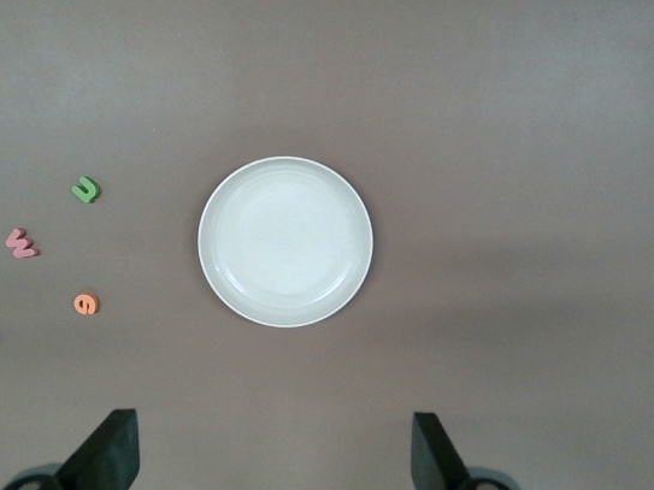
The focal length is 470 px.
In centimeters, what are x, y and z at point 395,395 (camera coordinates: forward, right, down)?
(59.7, 8.8, 19.3)

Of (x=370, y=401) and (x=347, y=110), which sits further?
(x=370, y=401)

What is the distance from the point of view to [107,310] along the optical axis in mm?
560

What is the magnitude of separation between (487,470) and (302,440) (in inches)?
9.91

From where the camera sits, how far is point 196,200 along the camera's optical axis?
538 millimetres

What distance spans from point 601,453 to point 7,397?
2.569ft

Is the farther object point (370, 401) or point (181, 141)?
point (370, 401)

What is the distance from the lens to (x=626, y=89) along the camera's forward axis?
535 mm

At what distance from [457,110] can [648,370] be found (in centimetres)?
41.5

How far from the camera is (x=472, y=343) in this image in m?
0.586

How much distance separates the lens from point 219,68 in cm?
50.9

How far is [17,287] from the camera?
549 millimetres

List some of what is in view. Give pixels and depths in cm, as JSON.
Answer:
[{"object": "beige plate", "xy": [286, 241], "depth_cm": 54.8}]

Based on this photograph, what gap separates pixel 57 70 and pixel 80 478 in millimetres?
522

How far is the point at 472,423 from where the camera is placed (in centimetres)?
60.9

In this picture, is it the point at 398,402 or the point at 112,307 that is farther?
the point at 398,402

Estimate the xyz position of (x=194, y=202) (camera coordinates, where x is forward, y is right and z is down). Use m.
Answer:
(0.538, -0.154, -0.049)

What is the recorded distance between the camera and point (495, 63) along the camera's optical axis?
0.522m
